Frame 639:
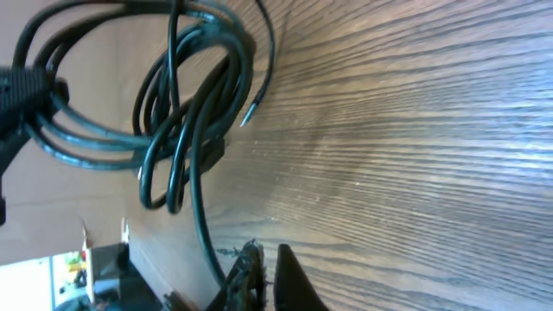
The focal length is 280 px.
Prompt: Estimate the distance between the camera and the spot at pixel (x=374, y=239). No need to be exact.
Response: Roughly 8 inches.

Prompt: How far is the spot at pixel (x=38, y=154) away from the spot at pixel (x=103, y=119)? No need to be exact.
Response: Roughly 7 inches.

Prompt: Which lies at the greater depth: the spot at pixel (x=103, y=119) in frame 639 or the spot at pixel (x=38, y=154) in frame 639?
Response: The spot at pixel (x=103, y=119) in frame 639.

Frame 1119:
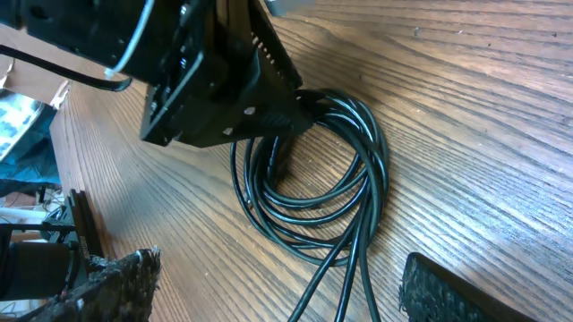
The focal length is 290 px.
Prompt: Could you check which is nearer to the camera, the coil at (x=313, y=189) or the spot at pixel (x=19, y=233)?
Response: The coil at (x=313, y=189).

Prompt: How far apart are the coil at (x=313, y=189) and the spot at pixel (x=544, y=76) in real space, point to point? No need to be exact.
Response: Roughly 6 inches.

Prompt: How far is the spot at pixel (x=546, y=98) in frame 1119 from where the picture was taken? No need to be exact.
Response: Roughly 6 inches.

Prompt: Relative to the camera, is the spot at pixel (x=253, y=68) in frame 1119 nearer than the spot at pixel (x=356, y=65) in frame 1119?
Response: Yes.

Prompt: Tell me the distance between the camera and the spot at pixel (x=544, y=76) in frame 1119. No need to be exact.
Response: Roughly 6 inches.

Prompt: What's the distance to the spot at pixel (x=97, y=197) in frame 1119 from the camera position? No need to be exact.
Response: Roughly 17 inches.

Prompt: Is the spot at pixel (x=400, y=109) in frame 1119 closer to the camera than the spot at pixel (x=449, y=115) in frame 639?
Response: No.

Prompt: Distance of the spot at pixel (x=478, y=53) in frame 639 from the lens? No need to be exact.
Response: Roughly 6 inches.

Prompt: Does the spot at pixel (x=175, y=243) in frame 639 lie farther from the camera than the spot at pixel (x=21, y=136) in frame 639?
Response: Yes.

